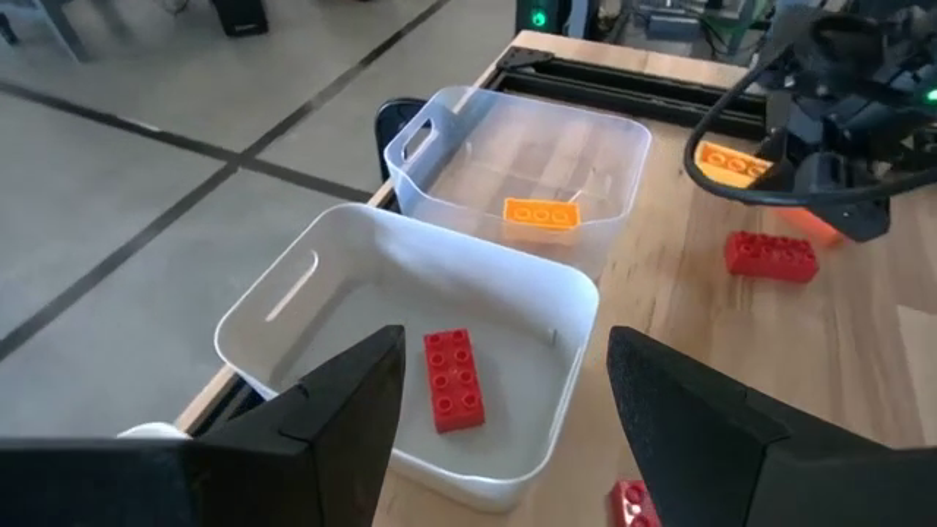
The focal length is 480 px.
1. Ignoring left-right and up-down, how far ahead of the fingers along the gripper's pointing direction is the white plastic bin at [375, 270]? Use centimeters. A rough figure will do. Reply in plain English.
The forward distance from the fingertips along the tool axis to the white plastic bin at [375, 270] is 25 centimeters.
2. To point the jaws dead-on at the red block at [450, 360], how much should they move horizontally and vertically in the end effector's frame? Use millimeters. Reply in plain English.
To center the red block at [450, 360] on the tool axis, the gripper moves 25 millimeters to the left and 108 millimeters down.
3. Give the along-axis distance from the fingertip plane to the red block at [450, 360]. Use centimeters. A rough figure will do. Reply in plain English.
The forward offset of the red block at [450, 360] from the gripper's fingertips along the tool axis is 18 centimeters.
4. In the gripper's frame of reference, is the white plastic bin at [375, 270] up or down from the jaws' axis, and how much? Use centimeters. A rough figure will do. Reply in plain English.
The up/down offset of the white plastic bin at [375, 270] from the tool axis, in the gripper's frame, is 7 centimeters down.
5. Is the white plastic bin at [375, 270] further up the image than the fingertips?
Yes.
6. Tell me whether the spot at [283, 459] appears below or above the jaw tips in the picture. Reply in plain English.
In the picture, the spot at [283, 459] is below the jaw tips.
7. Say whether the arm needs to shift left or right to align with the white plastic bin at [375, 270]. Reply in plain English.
To bring the tool in line with the white plastic bin at [375, 270], nudge it left.
